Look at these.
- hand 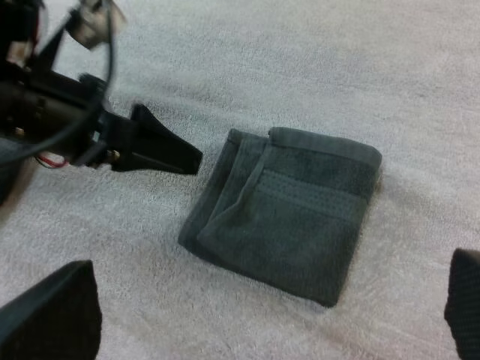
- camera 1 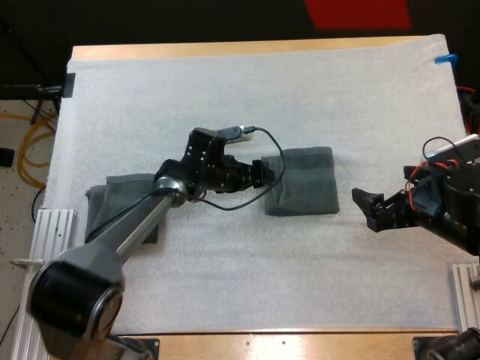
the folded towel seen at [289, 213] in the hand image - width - 0.16 meters
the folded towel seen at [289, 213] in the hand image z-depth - 0.44 meters
